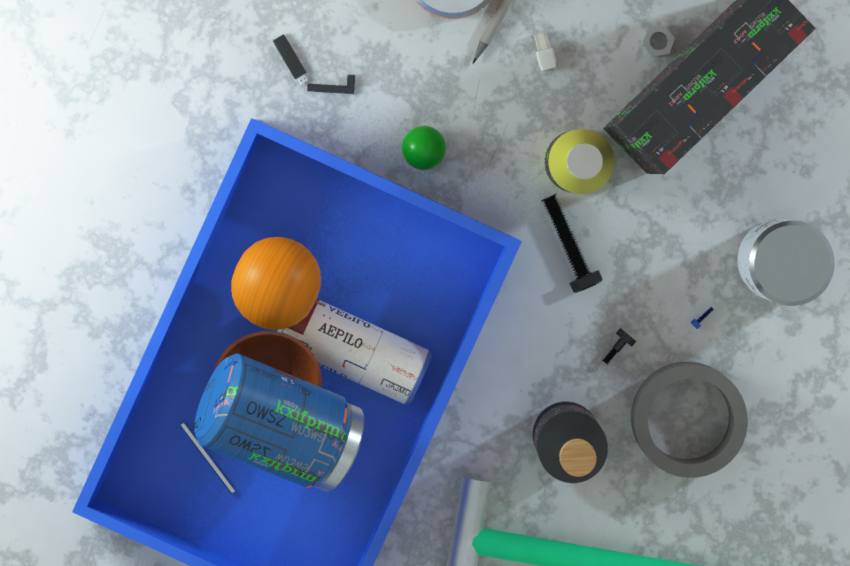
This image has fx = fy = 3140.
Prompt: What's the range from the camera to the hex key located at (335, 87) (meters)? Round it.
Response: 2.8 m

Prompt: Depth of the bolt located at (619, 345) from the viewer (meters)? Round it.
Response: 2.8 m

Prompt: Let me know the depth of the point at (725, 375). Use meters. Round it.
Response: 2.8 m

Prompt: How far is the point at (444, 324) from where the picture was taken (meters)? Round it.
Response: 2.8 m

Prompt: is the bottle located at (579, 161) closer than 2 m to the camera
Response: No

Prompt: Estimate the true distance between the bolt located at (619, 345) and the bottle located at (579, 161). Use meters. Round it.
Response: 0.2 m

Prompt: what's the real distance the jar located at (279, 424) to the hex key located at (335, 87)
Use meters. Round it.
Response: 0.3 m

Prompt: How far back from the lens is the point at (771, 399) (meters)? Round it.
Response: 2.8 m

